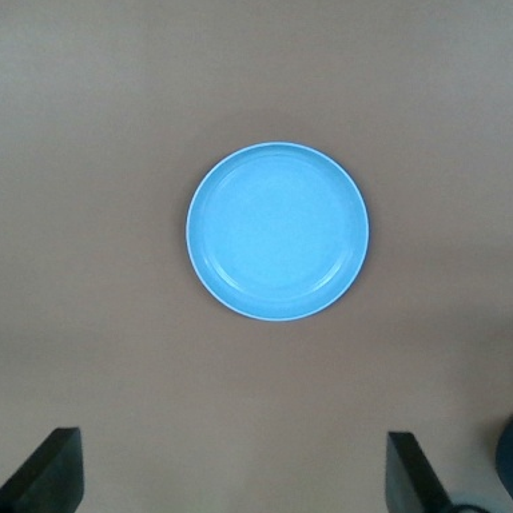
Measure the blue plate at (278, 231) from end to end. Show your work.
Physical size: about 20.2 cm
Opposite edges: (186, 231), (369, 231)
Apparent size = 369 - 186 = 183 px
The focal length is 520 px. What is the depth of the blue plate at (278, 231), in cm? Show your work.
Depth = focal length * physical size / apparent size = 520 * 20.2 / 183 = 57.4 cm
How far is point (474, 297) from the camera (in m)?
0.608
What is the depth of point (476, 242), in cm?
59.4
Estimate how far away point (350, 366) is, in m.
0.627
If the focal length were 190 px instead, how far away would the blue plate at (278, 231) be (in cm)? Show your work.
Depth = focal length * physical size / apparent size = 190 * 20.2 / 183 = 21.0 cm
